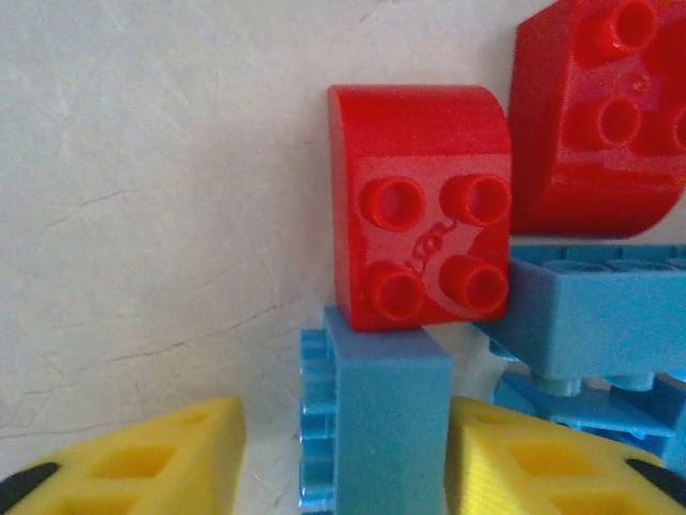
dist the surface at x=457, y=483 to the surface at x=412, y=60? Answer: Around 86 millimetres.
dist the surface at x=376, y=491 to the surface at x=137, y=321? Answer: Around 60 millimetres.
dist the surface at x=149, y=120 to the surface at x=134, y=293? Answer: Around 36 millimetres.
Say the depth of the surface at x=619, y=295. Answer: Around 72 millimetres.
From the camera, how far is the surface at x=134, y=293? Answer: Around 89 millimetres.
